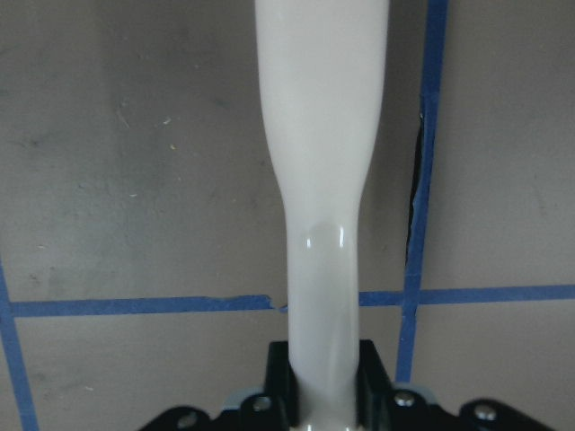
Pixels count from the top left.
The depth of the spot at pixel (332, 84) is 4.7 inches.
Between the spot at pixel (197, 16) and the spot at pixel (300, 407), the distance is 6.9 inches.
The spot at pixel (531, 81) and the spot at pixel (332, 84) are 5.8 inches apart.
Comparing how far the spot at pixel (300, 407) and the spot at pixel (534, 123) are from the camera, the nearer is the spot at pixel (300, 407).
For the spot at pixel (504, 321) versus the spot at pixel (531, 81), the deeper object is the spot at pixel (504, 321).
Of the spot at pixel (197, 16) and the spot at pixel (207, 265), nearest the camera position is the spot at pixel (197, 16).
